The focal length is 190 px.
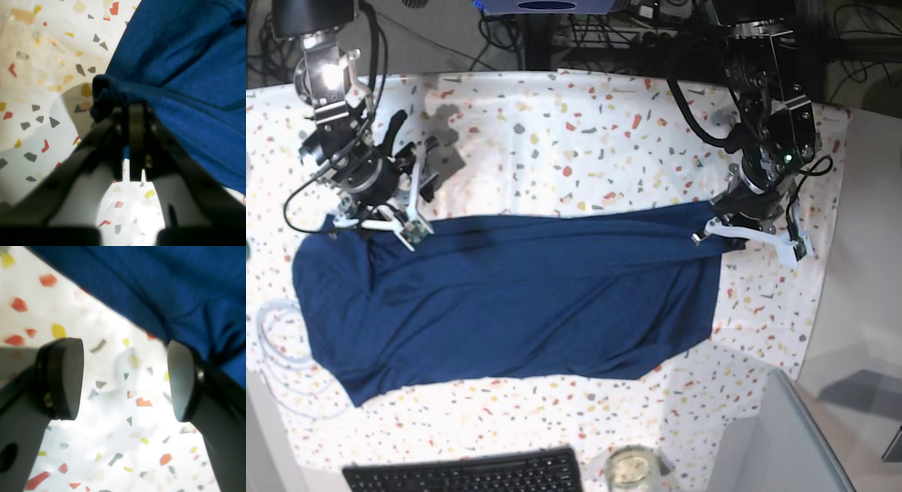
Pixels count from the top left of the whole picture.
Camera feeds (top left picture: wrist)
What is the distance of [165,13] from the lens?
20.8 centimetres

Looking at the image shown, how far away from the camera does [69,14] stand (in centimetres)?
18.7

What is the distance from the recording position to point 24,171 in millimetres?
172

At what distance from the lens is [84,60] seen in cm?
18.9

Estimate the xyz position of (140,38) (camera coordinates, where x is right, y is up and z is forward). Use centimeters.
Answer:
(2.0, 9.1, 20.0)

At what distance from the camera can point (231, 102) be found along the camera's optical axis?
8.92 inches

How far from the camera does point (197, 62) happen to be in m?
0.210

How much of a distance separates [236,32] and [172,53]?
10.0 centimetres

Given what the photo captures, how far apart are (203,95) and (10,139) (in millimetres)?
207

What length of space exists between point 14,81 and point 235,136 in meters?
0.248

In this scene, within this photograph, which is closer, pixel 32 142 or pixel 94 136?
pixel 94 136

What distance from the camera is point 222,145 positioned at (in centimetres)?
21.7

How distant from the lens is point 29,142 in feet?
0.572

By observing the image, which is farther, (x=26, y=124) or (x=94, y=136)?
(x=26, y=124)

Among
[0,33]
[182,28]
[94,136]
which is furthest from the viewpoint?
[182,28]

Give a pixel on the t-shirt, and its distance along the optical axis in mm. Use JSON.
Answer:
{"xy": [234, 86], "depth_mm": 227}

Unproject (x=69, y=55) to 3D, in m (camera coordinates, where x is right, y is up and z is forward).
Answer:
(-0.052, 0.066, 0.186)

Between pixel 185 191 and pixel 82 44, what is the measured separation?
0.574 feet
